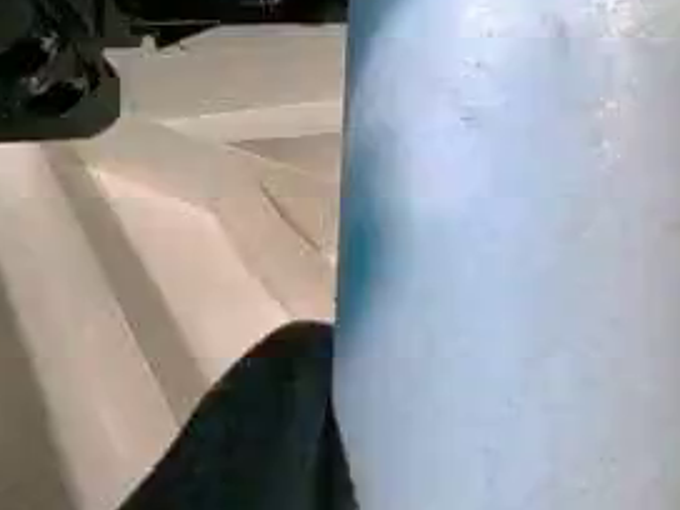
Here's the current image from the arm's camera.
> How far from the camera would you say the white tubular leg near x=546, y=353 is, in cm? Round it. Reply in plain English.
In camera coordinates, the white tubular leg near x=546, y=353 has a depth of 7 cm.
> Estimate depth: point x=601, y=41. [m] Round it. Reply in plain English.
Along the camera's viewing axis, point x=601, y=41 is 0.08 m out.
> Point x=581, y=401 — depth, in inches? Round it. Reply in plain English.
The z-distance from the camera to point x=581, y=401 is 3 in.
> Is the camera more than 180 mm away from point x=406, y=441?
no
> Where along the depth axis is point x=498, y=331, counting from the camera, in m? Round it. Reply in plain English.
The camera is separated from point x=498, y=331 by 0.08 m.
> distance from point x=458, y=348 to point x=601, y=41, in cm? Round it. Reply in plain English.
In the real scene, point x=458, y=348 and point x=601, y=41 are separated by 3 cm, point to point.
